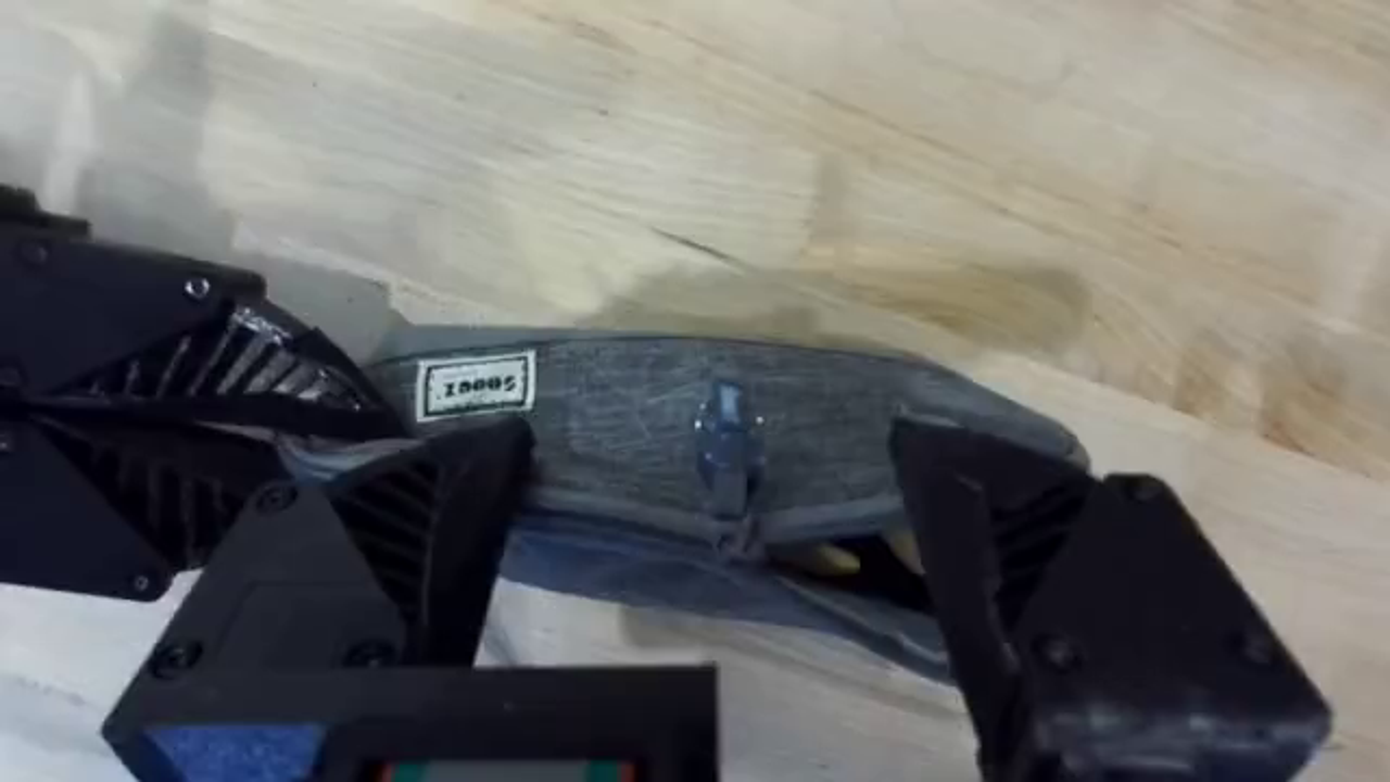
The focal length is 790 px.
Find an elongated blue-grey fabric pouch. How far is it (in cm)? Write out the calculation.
Position in the image: (620, 535)
Edge pixels: (683, 608), (744, 341)
Span in pixels = √((744 - 683)² + (608 - 341)²) = 274 px
True span ≈ 8.2 cm
Distance = focal length · true span / span in pixels = 790 · 8.2 / 274 = 23.6 cm
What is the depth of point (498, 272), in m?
0.284
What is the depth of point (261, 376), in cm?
21.2
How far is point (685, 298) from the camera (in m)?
0.285
